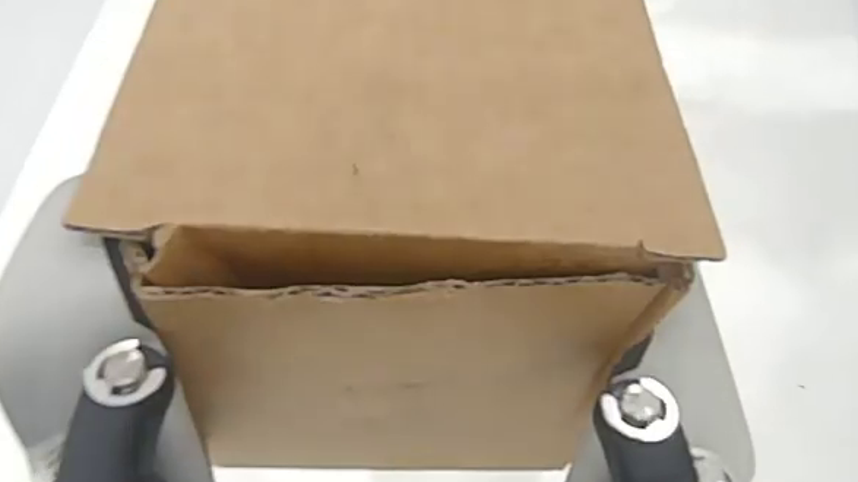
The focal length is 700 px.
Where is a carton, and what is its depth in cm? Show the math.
Pixel: (380, 136)
Opposite edges: (82, 180), (705, 187)
Size in pixels = √((705 - 82)² + (187 - 180)²) = 623 px
Actual size ≈ 8.2 cm
Depth = focal length · actual size / size in pixels = 700 · 8.2 / 623 = 9.2 cm
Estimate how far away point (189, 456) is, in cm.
8.8
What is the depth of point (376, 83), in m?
0.10
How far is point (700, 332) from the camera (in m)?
0.10
